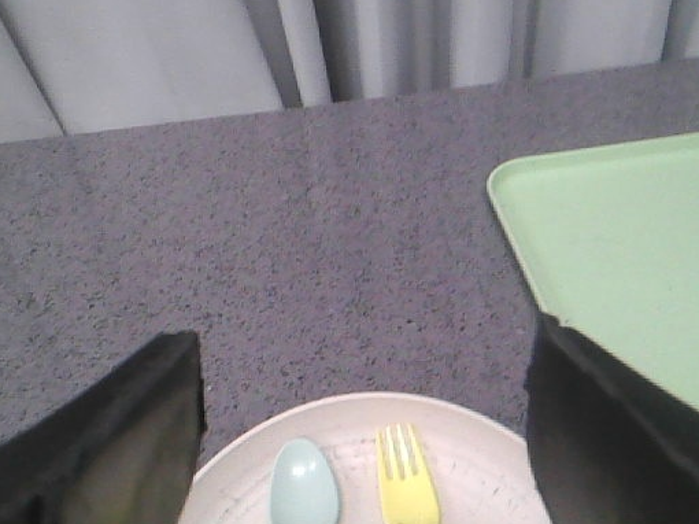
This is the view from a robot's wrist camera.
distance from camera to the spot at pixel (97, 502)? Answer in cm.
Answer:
8
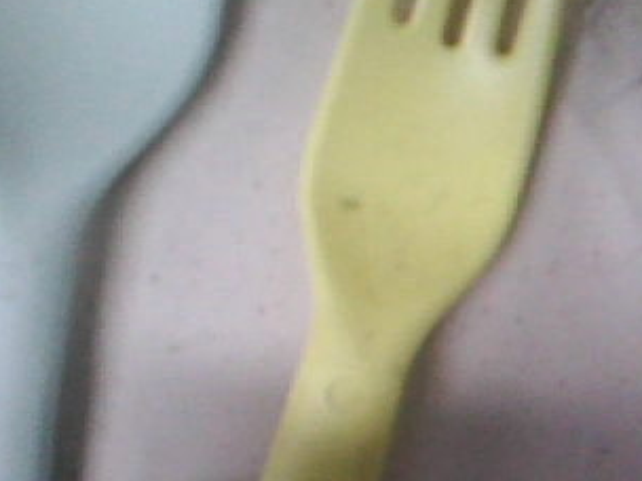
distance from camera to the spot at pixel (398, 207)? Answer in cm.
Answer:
12
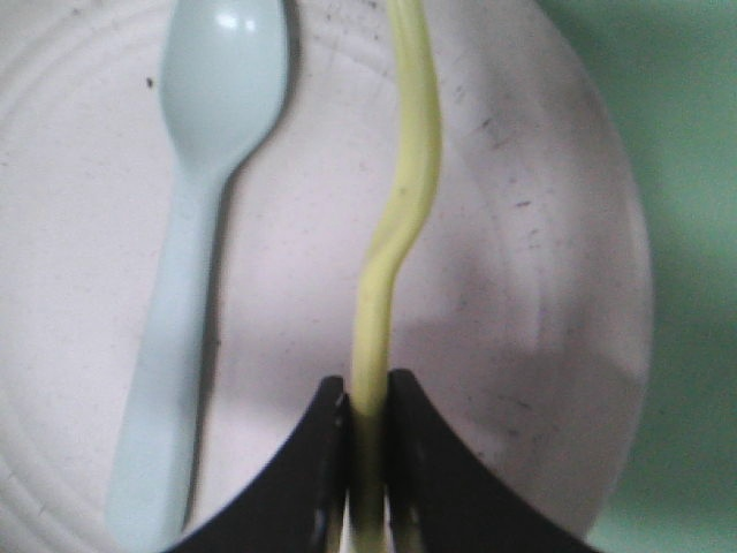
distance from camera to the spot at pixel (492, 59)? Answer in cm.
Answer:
13
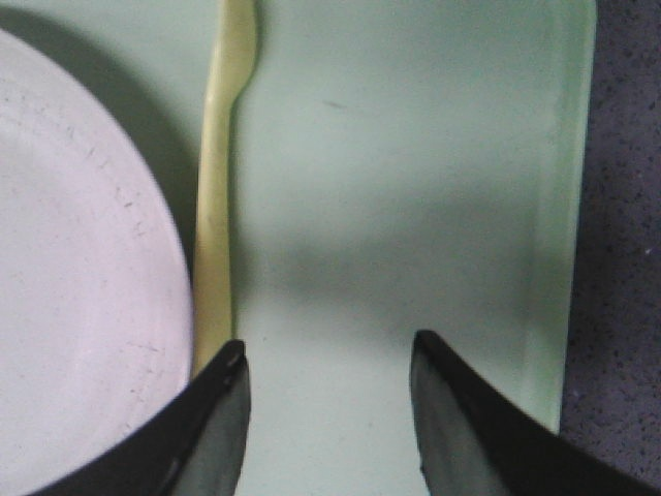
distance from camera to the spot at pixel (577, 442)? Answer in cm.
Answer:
19
